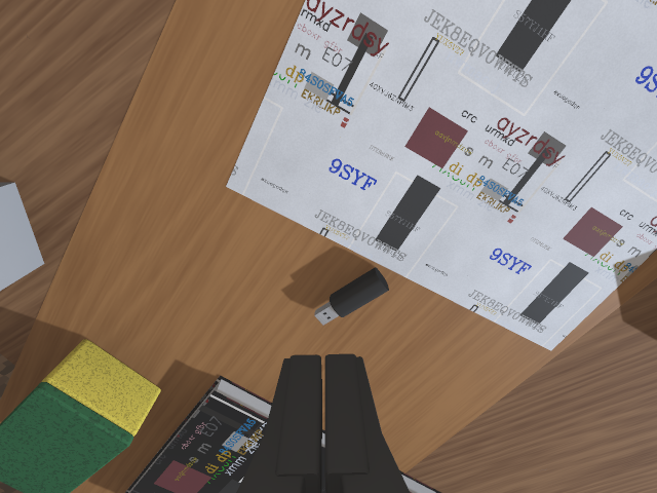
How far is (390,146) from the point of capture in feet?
0.546

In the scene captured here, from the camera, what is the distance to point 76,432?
7.64 inches

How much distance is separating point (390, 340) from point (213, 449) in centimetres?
14.2

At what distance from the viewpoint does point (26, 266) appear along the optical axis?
0.610 ft

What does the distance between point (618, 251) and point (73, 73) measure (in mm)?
277

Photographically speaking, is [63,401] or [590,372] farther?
[590,372]

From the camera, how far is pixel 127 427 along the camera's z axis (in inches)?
7.97

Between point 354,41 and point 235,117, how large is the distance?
61mm

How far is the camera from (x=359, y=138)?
0.165 meters

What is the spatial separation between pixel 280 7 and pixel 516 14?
0.314 ft

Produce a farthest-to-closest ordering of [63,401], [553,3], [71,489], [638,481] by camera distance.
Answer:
1. [638,481]
2. [71,489]
3. [63,401]
4. [553,3]

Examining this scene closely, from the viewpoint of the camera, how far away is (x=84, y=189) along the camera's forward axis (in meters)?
0.179

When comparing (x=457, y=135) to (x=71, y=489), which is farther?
(x=71, y=489)

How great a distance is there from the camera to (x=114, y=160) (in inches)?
6.80

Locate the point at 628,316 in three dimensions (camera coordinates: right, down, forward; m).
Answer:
(0.171, 0.040, 0.203)

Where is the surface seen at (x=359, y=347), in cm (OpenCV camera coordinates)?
(1.9, 6.2, 21.7)

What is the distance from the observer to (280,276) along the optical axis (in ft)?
0.648
